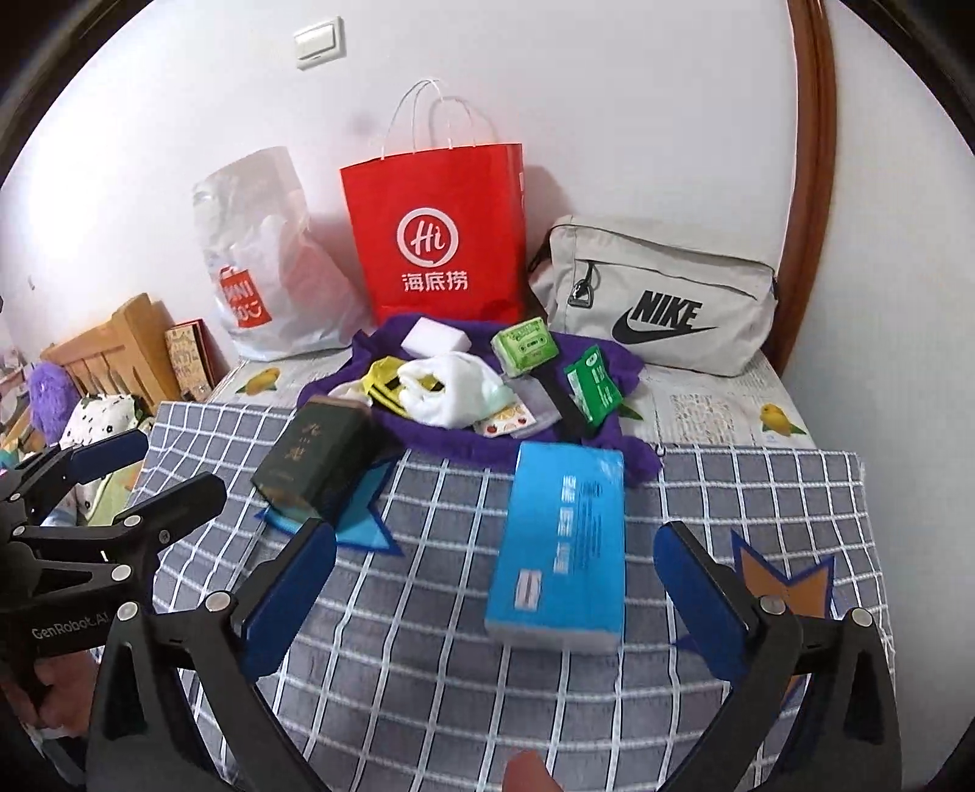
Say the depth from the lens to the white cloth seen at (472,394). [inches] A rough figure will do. Close to 15 inches.
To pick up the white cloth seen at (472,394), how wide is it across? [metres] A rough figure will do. I'd put it at 0.11 metres.
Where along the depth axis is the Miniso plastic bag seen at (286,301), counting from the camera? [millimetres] 447 millimetres, roughly.
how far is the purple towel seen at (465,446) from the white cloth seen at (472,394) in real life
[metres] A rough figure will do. Looks like 0.06 metres.
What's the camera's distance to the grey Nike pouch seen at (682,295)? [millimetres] The camera is 422 millimetres from the grey Nike pouch seen at (682,295).
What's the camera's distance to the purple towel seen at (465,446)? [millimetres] Its depth is about 355 millimetres.
